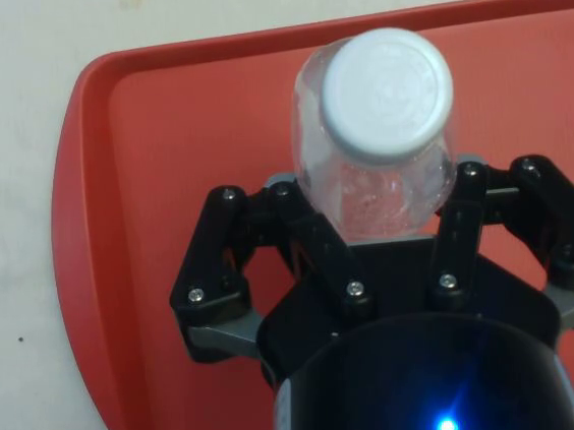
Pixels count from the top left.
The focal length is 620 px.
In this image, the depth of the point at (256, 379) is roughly 38.5 cm.
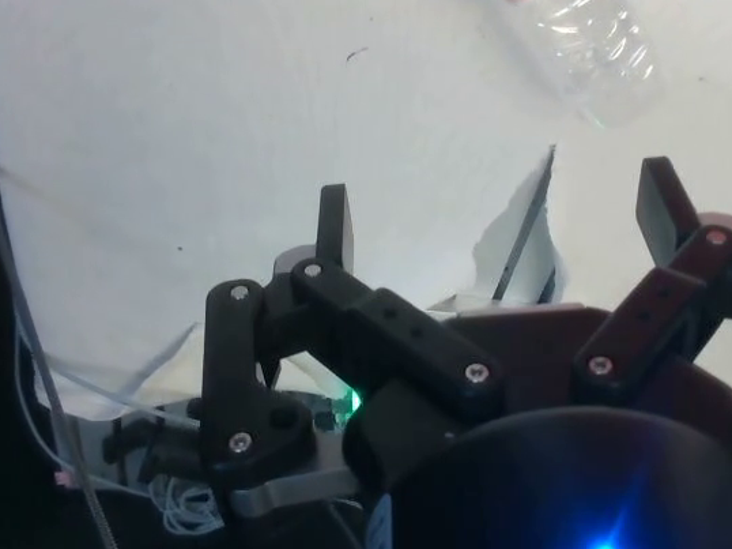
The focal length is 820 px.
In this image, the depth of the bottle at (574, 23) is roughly 44.1 cm.
